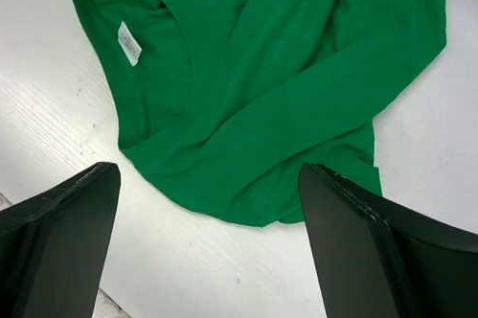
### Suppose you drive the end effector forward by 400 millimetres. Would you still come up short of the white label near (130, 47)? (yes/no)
No

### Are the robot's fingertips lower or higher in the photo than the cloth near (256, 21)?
In the photo, the robot's fingertips appear lower than the cloth near (256, 21).

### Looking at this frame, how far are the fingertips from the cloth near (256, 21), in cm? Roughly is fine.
It's 20 centimetres.

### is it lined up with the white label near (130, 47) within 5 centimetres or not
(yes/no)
No

